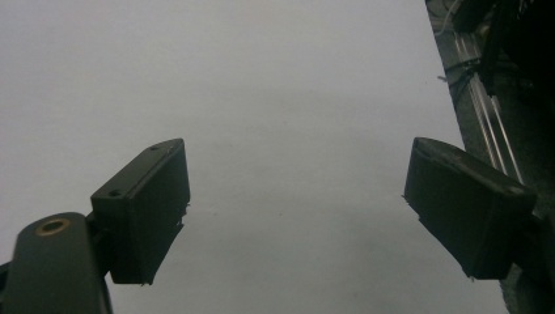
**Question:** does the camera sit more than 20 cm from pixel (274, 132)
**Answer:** nope

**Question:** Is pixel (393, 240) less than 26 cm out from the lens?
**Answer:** yep

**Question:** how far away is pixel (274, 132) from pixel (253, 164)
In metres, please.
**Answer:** 0.020

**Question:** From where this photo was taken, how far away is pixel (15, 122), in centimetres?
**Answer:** 14.2

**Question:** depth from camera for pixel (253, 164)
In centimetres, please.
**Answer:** 13.5

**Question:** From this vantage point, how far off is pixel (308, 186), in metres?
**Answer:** 0.130

